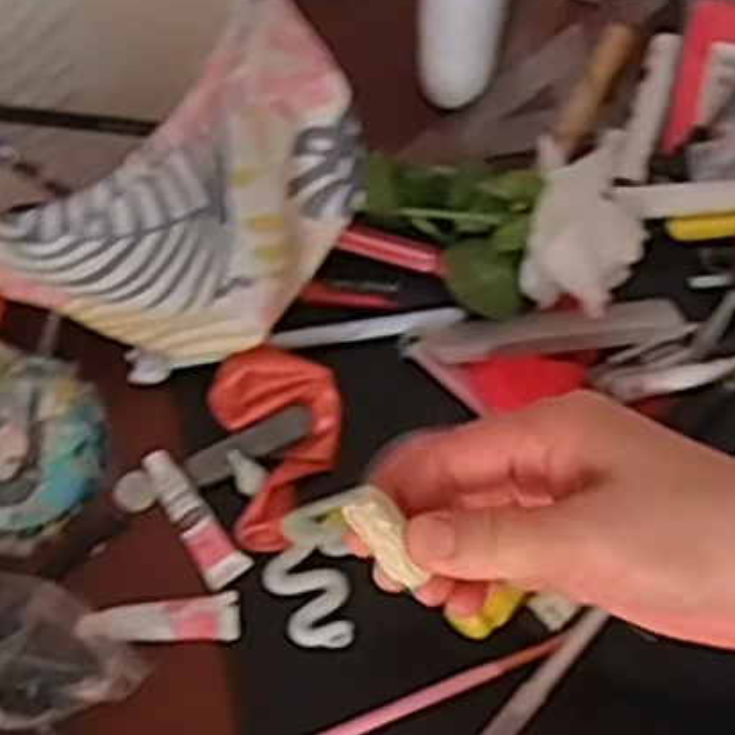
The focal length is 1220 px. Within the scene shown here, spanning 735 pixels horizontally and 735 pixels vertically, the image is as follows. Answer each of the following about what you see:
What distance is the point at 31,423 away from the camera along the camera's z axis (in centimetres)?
52.1

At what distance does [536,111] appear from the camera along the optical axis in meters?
0.599

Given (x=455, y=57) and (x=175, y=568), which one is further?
(x=455, y=57)

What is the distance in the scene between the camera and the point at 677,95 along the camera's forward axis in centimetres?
60.4

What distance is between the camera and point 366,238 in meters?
0.573

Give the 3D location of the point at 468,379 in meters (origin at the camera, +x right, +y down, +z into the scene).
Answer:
(0.045, 0.005, 0.542)

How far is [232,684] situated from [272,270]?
0.173 m

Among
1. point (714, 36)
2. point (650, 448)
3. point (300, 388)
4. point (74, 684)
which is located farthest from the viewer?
point (714, 36)

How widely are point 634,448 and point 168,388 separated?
0.255 meters

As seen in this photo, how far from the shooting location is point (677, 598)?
346 mm

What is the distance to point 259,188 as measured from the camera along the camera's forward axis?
1.585ft

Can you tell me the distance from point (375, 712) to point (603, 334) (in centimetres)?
19.1

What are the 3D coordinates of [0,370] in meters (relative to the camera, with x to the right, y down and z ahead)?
(-0.158, 0.001, 0.523)

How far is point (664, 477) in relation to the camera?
344 millimetres

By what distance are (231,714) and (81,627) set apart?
72mm

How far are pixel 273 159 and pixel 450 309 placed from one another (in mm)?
115

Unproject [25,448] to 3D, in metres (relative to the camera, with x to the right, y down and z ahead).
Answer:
(-0.147, 0.035, 0.518)

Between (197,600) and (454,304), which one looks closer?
(197,600)

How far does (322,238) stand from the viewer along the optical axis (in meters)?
0.545

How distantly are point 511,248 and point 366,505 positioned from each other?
213 mm

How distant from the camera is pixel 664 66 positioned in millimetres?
608

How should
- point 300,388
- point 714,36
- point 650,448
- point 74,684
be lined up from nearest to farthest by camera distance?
point 650,448
point 74,684
point 300,388
point 714,36

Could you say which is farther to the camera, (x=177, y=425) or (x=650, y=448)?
(x=177, y=425)
